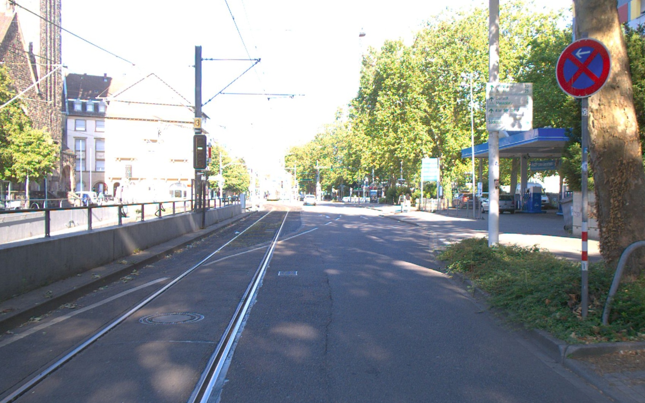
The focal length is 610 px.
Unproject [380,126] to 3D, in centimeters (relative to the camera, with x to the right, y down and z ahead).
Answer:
(661, -807, 6899)

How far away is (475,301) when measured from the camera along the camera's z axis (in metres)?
9.38

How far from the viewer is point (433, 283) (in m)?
11.2

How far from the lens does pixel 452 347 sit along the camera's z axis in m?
6.45

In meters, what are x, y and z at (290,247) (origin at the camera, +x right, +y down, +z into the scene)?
(-0.97, 1.32, 18.63)

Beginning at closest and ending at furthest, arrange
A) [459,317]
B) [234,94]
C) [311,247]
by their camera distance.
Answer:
[459,317] → [311,247] → [234,94]

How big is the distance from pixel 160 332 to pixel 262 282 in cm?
423

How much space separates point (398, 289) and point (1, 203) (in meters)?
20.7

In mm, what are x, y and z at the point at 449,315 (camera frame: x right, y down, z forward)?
(1681, 1438, 8074)

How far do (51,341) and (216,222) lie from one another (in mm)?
22088

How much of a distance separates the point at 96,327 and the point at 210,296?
7.12 feet

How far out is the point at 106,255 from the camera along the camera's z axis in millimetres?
12146

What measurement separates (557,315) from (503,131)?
23.6ft

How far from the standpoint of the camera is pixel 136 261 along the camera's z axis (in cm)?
1321

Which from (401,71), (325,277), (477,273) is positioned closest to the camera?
(477,273)

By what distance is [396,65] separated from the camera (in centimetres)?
6368

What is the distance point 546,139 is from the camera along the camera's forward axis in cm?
3446

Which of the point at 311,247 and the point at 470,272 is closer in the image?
the point at 470,272

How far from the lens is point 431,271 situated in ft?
42.2

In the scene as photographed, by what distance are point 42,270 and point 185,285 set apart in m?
2.45

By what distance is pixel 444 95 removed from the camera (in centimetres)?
6807

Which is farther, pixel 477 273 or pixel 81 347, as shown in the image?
pixel 477 273

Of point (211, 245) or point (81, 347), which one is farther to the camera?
point (211, 245)
